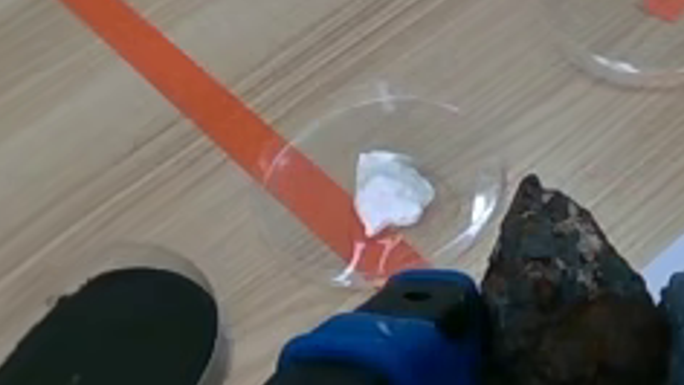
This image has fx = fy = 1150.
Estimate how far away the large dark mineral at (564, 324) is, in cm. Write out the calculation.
True size ~ 2.0 cm
Endpoints: (492, 327), (666, 322)
Size in pixels = sqrt((666 - 492)**2 + (327 - 322)**2) = 174 px
Distance = focal length * true size / size in pixels = 1150 * 2.0 / 174 = 13.2 cm
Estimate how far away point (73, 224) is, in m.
0.428
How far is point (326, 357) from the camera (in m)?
0.117
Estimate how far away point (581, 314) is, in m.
0.130
